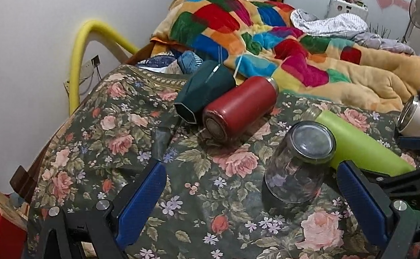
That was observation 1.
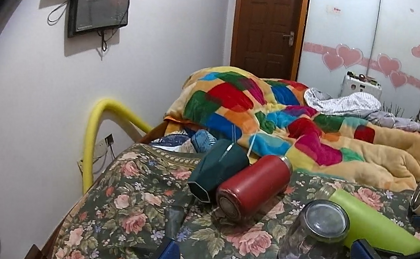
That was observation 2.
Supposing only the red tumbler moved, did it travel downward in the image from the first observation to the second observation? yes
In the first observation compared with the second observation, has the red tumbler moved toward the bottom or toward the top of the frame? toward the top
